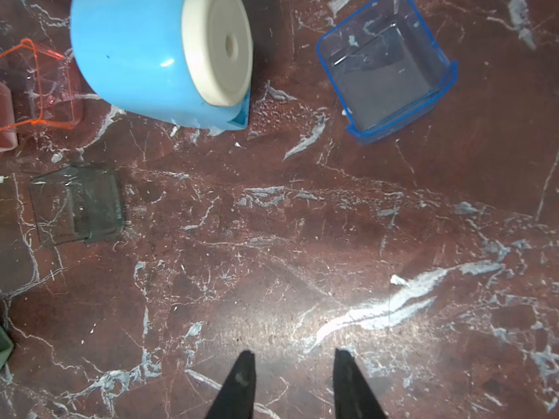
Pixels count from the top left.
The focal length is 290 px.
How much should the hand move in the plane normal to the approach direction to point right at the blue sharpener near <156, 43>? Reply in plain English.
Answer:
It's 5.6cm left and 8.9cm up.
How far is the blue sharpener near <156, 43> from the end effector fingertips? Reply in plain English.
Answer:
Distance is 12.5cm.
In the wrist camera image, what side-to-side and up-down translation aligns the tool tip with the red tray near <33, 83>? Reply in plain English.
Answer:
You'd go 22.5cm left and 6.3cm up.
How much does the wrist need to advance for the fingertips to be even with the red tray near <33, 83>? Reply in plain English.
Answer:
Estimated 19.8cm.
